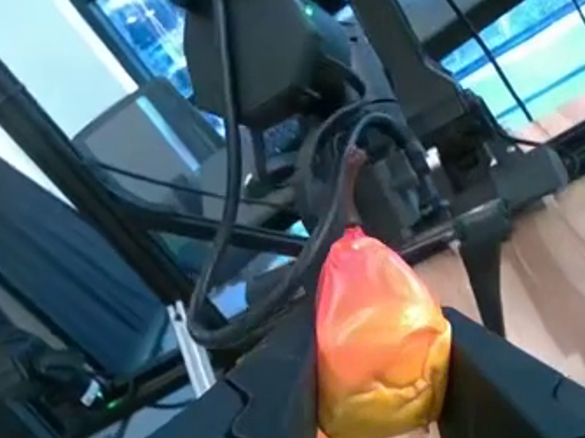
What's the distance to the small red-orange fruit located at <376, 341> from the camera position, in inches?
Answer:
3.5 in
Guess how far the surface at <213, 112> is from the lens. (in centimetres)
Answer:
25.9 cm
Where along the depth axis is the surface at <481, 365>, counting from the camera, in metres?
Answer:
0.077 m
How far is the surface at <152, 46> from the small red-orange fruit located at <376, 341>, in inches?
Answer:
151.9 in
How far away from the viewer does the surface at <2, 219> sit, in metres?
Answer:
2.815 m
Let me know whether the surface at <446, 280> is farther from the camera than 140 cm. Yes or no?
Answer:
No
